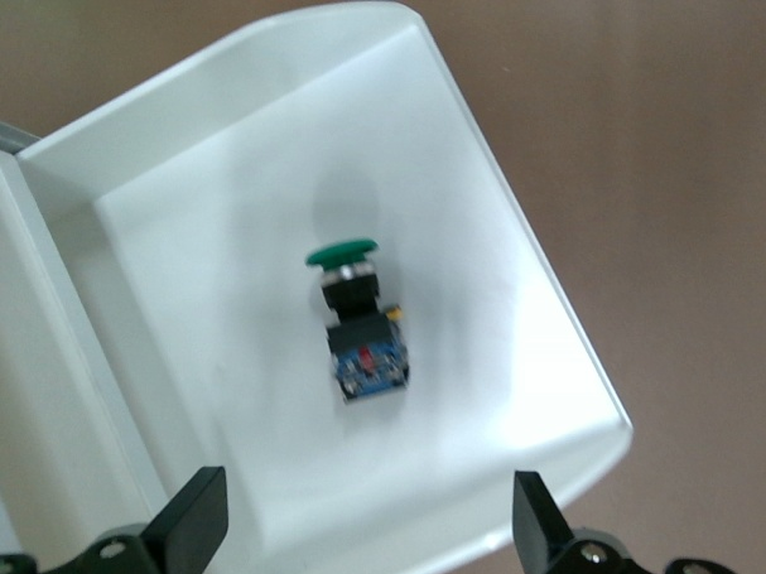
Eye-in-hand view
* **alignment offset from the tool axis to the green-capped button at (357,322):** 1.3 centimetres left, 4.1 centimetres up.
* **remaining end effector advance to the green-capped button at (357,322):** 8.7 centimetres.
